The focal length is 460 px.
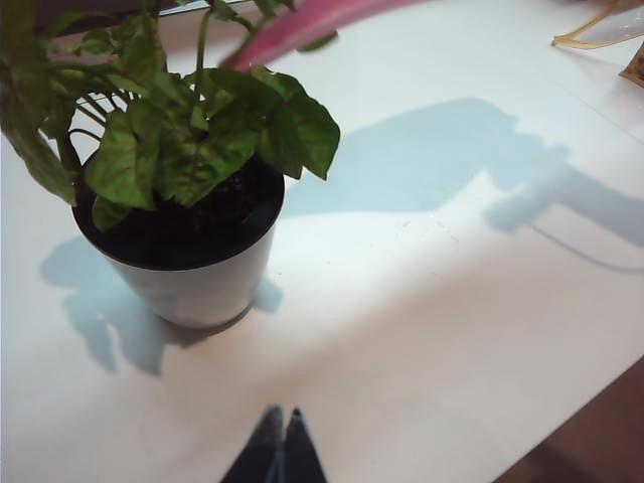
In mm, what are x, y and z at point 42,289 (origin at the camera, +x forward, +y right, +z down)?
(383, -240, 39)

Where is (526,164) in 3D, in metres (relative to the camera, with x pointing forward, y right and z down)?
(0.546, 0.234, -0.093)

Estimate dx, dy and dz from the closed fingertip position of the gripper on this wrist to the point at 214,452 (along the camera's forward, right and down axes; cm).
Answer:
(22.5, -7.1, 10.8)

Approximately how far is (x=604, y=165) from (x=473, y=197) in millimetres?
190

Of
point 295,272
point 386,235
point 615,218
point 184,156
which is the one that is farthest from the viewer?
point 615,218

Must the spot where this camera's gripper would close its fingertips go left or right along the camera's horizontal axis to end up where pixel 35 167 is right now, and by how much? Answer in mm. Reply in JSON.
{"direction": "left", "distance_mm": 97}

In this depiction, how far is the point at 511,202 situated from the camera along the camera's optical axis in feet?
1.653

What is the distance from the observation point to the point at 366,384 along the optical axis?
36.0cm

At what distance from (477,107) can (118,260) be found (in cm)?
50.7

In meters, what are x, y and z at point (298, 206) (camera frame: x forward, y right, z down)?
(0.469, -0.033, -0.037)

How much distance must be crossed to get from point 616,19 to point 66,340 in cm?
97.7

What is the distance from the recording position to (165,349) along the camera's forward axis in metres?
0.362

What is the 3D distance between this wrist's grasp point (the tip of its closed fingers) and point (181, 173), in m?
0.150

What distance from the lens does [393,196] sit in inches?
19.37

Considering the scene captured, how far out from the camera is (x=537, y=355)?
1.283ft

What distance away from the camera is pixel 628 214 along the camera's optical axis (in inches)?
20.05

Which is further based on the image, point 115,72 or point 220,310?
point 220,310

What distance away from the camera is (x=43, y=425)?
320 millimetres

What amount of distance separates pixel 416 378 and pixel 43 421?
0.900 feet

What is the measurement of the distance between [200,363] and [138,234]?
0.131 meters

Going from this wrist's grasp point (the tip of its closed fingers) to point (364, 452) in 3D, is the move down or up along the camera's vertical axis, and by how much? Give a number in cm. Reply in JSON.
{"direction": "down", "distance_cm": 11.3}

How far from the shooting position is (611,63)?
2.352ft

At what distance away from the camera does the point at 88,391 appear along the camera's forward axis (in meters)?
0.336

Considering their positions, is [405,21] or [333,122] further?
[405,21]

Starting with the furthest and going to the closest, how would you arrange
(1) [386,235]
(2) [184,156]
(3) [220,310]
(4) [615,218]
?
1. (4) [615,218]
2. (1) [386,235]
3. (3) [220,310]
4. (2) [184,156]

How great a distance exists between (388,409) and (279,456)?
0.911ft

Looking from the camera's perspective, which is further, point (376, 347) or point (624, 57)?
point (624, 57)
